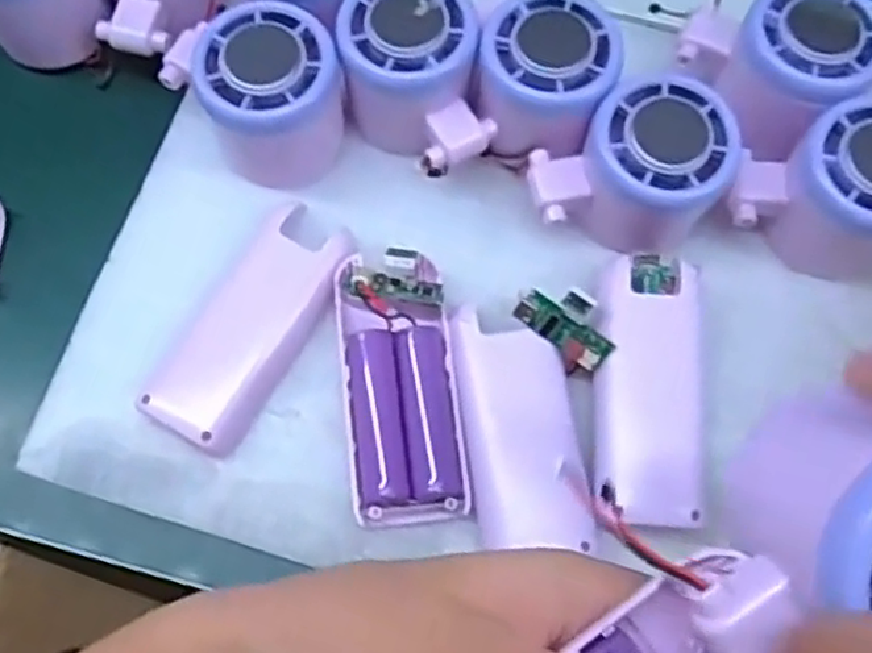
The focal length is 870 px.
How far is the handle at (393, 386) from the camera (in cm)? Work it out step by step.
Edge pixels: (388, 247), (422, 522)
Physical size ≈ 10.8 cm
Apparent size = sqrt((422 - 388)^2 + (522 - 247)^2) = 277 px
Depth = focal length * physical size / apparent size = 870 * 10.8 / 277 = 33.9 cm
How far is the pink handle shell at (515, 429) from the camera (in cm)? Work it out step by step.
Edge pixels: (472, 306), (512, 548)
Physical size ≈ 9.5 cm
Apparent size = sqrt((512 - 472)^2 + (548 - 306)^2) = 245 px
Depth = focal length * physical size / apparent size = 870 * 9.5 / 245 = 33.7 cm
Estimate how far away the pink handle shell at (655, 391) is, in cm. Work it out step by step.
Edge pixels: (648, 255), (648, 525)
Physical size ≈ 10.5 cm
Apparent size = 525 - 255 = 270 px
Depth = focal length * physical size / apparent size = 870 * 10.5 / 270 = 33.8 cm
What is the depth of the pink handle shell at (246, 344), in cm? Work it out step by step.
Edge pixels: (345, 229), (198, 447)
Physical size ≈ 10.6 cm
Apparent size = sqrt((345 - 198)^2 + (447 - 229)^2) = 263 px
Depth = focal length * physical size / apparent size = 870 * 10.6 / 263 = 35.1 cm
